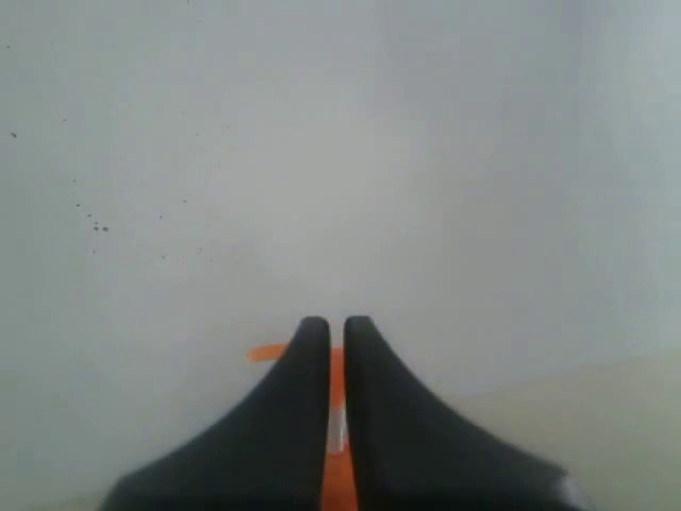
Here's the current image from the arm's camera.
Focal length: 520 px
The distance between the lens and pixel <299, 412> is 7.5 cm.
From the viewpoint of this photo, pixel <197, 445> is 6.4 cm away.
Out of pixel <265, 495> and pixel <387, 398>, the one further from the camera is pixel <387, 398>.
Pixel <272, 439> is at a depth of 6.6 cm.
